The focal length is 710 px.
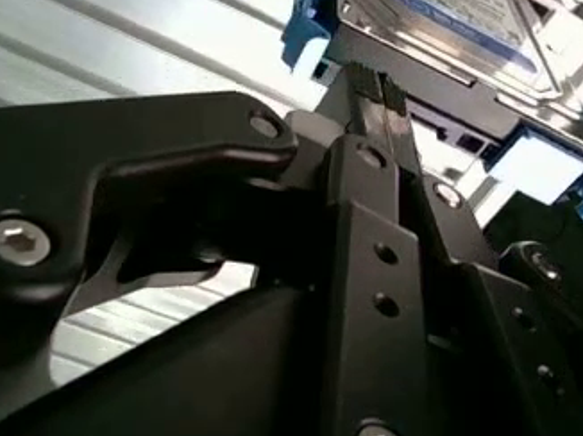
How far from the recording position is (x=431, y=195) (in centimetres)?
12.6

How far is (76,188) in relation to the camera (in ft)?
0.274

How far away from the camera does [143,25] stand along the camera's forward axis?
0.364m

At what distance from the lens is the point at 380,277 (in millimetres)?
91

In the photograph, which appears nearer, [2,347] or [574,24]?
[2,347]

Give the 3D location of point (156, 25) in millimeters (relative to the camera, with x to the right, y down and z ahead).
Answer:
(-70, -100, 364)

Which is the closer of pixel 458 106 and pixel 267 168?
pixel 267 168

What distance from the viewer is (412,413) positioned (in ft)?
0.239

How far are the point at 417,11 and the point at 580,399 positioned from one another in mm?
162

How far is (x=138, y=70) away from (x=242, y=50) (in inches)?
2.28

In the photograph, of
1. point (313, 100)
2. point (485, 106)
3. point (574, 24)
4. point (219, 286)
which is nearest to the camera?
point (485, 106)

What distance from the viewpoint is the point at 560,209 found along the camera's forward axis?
145.9 centimetres

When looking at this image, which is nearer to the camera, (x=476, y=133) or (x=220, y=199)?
(x=220, y=199)

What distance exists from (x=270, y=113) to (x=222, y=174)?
0.75 inches

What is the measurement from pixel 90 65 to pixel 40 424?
13.55 inches

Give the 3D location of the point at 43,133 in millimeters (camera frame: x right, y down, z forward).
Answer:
(-31, -11, 89)

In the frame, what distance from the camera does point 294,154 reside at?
0.398ft

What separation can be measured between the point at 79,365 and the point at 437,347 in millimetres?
488

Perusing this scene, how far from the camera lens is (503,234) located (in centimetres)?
152.1

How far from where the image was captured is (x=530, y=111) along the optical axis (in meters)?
0.213

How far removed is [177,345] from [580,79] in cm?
35.3

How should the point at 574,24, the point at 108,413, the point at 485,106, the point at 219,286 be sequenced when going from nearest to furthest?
the point at 108,413 → the point at 485,106 → the point at 574,24 → the point at 219,286

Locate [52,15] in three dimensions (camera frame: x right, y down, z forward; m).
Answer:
(-0.123, -0.105, 0.362)
